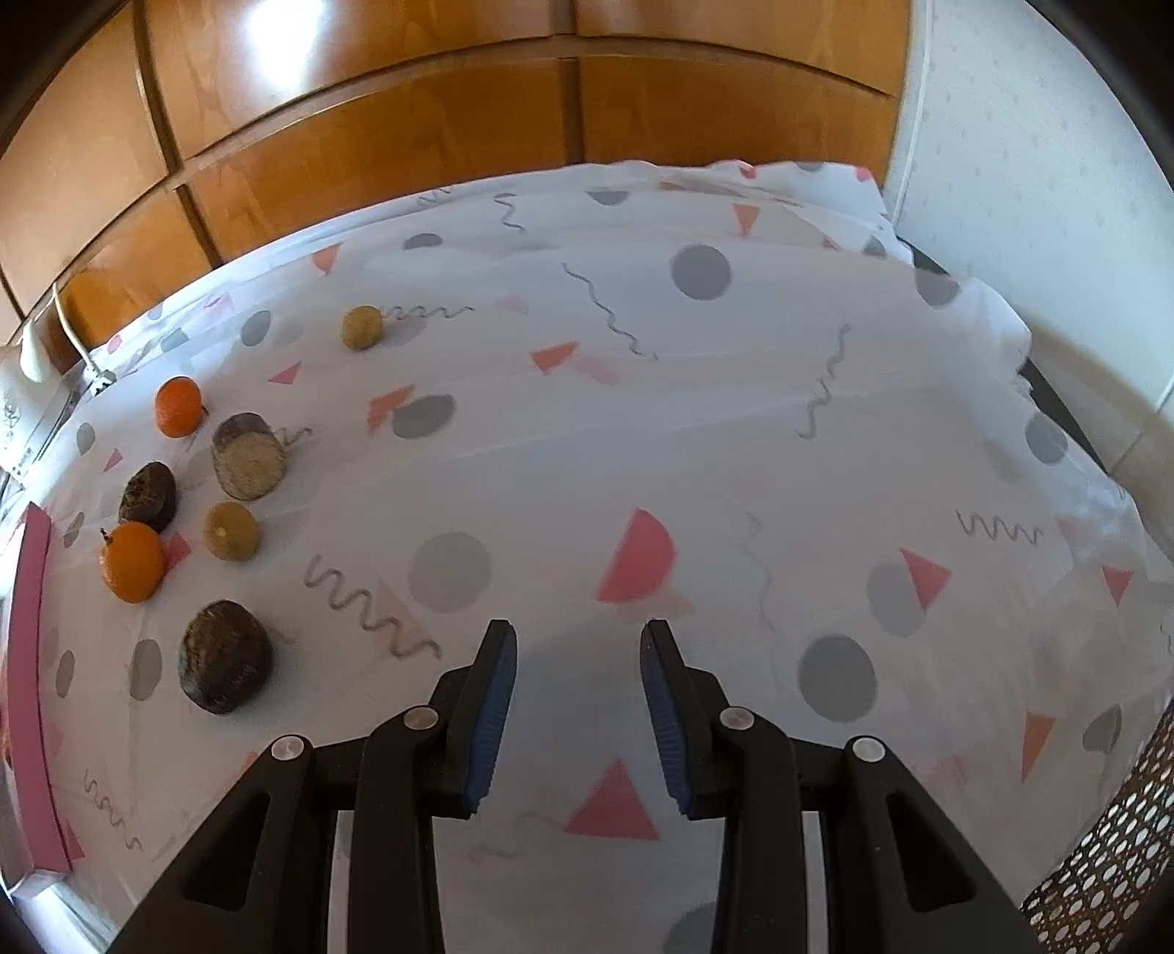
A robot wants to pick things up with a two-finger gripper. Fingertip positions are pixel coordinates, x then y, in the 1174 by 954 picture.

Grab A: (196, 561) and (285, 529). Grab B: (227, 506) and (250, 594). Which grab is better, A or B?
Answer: A

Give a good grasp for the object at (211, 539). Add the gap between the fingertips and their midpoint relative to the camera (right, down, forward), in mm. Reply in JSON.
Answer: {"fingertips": [[188, 583], [296, 492]], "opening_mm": 72, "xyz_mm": [-149, 11, 157]}

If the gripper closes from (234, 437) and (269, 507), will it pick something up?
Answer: Yes

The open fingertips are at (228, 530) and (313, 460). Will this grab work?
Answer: No

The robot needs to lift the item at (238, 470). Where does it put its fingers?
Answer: [[215, 497], [299, 429]]

